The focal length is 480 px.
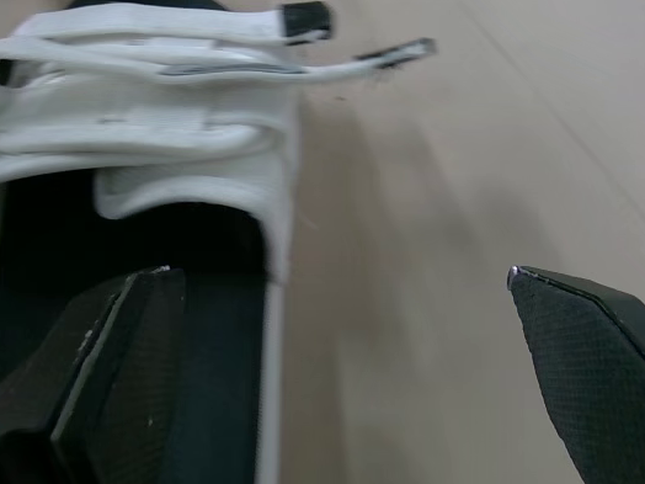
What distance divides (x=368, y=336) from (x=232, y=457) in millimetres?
61

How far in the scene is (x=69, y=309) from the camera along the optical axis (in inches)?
2.78

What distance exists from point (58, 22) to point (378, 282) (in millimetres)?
129

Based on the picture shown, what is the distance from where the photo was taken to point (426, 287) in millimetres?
164

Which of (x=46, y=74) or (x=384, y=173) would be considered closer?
(x=46, y=74)

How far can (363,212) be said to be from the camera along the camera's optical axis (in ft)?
0.594

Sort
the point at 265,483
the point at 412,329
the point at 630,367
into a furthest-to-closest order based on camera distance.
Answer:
the point at 412,329 → the point at 265,483 → the point at 630,367

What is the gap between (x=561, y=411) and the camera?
0.086m

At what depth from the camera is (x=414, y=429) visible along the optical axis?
0.441 feet

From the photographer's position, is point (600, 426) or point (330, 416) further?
point (330, 416)

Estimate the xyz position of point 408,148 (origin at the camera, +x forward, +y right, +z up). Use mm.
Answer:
(202, 35, 39)

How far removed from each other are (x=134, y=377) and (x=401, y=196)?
0.139m

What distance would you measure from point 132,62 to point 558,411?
129 mm

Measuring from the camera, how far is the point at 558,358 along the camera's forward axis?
0.087 m

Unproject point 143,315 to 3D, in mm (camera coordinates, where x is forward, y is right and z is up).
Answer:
(72, -28, -11)

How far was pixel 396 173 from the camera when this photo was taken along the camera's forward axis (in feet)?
0.636

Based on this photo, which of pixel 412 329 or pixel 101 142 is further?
pixel 412 329

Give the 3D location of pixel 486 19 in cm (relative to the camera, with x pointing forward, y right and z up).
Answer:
(26.2, 9.0, 12.2)

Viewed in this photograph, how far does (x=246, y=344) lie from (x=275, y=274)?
2.2 cm

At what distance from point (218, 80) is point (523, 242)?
0.124 meters

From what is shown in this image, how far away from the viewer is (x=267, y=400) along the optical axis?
11.7cm

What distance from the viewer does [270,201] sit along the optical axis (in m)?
0.122

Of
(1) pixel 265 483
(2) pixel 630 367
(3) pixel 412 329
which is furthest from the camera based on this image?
(3) pixel 412 329
